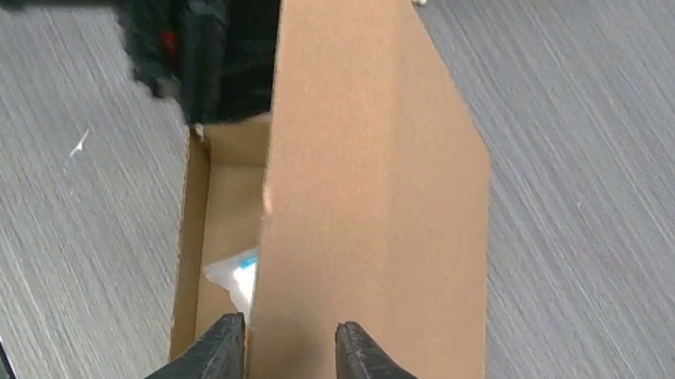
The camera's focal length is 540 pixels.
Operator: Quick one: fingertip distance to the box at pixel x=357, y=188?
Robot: ~5.7 centimetres
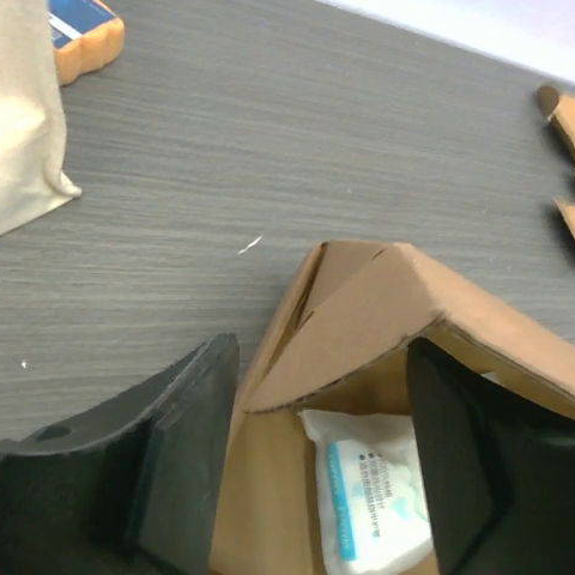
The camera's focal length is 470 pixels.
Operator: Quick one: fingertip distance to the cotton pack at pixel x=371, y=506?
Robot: ~14.5 centimetres
